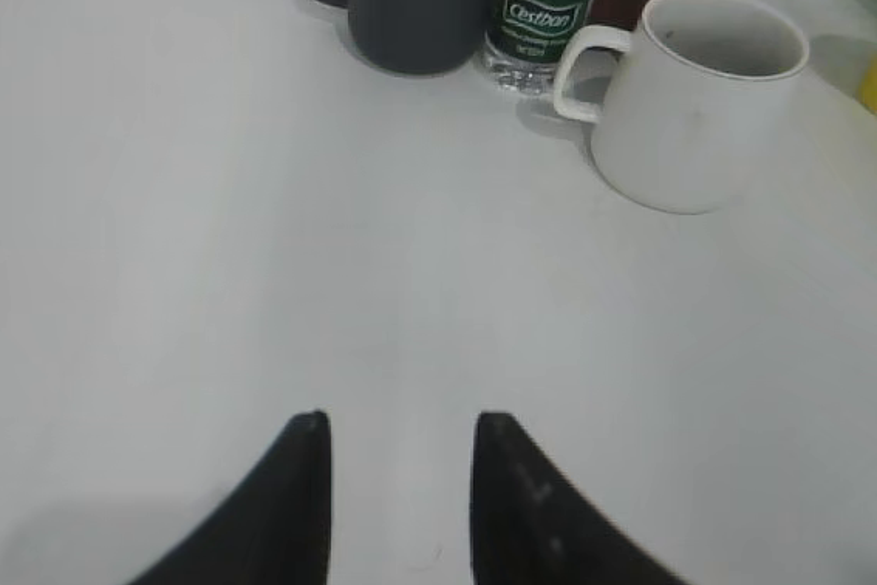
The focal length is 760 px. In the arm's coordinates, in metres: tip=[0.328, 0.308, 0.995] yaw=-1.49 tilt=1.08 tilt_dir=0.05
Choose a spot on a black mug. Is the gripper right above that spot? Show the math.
Black mug: at (415, 2)
Where the gripper would land: below the picture
Offset right in the picture ~ 0.022 m
Offset up in the picture ~ 0.352 m
Picture right, in the arm's axes = (cos(yaw), sin(yaw)) = (cos(-1.49), sin(-1.49)) = (0.081, -0.997)
Picture up, in the arm's axes = (-sin(yaw), cos(yaw)) = (0.997, 0.081)
Move = offset right * picture right + offset up * picture up = 0.022 * (0.081, -0.997) + 0.352 * (0.997, 0.081) = (0.353, 0.007) m
New position = tip + move = (0.328, 0.308) + (0.353, 0.007) = (0.681, 0.315) m
Distance to move = sqrt(0.353**2 + 0.007**2) = 0.353 m
Lined up (within 0.02 m)? 0.353 >= 0.02, so no
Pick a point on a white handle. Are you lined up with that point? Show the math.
White handle: at (607, 37)
Where the gripper would land: below the picture
Offset right in the picture ~ 0.117 m
Offset up in the picture ~ 0.296 m
Picture right, in the arm's axes = (cos(yaw), sin(yaw)) = (cos(-1.49), sin(-1.49)) = (0.081, -0.997)
Picture up, in the arm's axes = (-sin(yaw), cos(yaw)) = (0.997, 0.081)
Move = offset right * picture right + offset up * picture up = 0.117 * (0.081, -0.997) + 0.296 * (0.997, 0.081) = (0.305, -0.093) m
New position = tip + move = (0.328, 0.308) + (0.305, -0.093) = (0.633, 0.215) m
Distance to move = sqrt(0.305**2 + (-0.093)**2) = 0.319 m
Lined up (within 0.02 m)? 0.319 >= 0.02, so no
